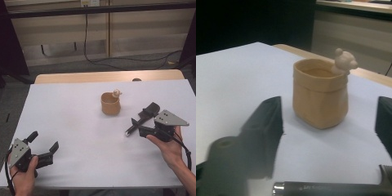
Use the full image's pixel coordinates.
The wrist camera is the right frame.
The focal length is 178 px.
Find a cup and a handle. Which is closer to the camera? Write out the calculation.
Cup: at (319, 96), depth: about 22.6 cm
Handle: at (332, 188), depth: about 16.0 cm
Comparison: 16.0 < 22.6
Closer to the camera: handle
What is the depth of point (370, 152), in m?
0.219
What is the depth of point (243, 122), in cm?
25.6
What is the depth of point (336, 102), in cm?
23.6
